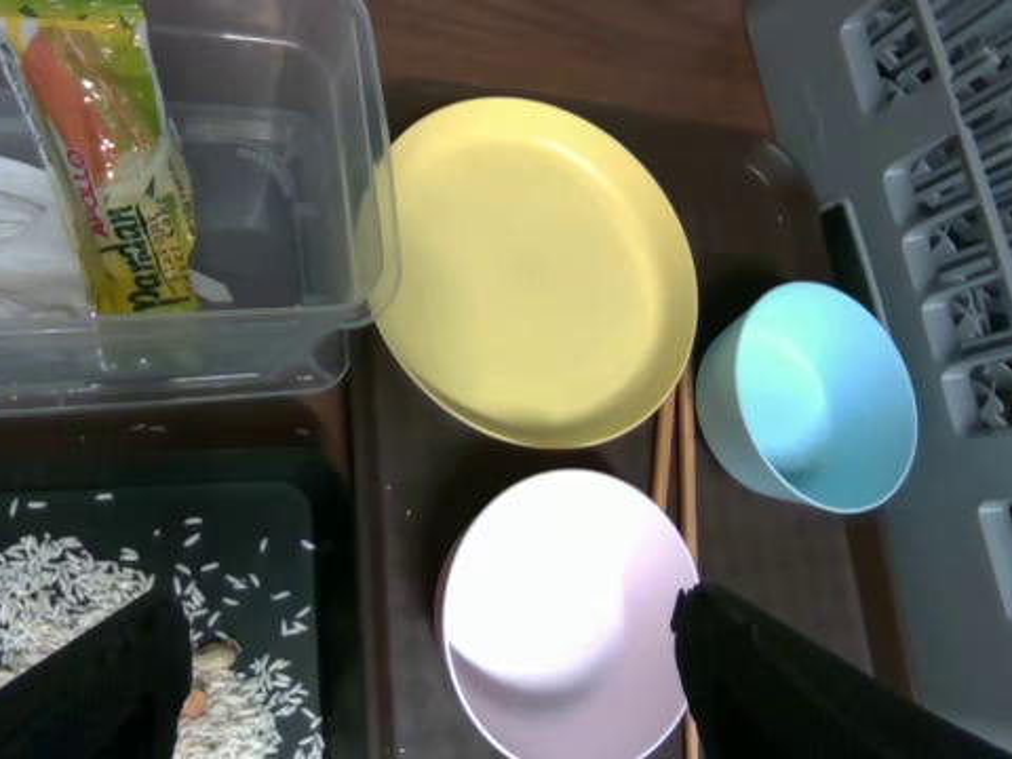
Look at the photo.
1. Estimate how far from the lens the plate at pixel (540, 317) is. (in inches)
approximately 13.8 in
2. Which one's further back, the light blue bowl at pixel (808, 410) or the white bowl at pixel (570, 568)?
the light blue bowl
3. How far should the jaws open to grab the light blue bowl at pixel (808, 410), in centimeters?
approximately 11.6 cm
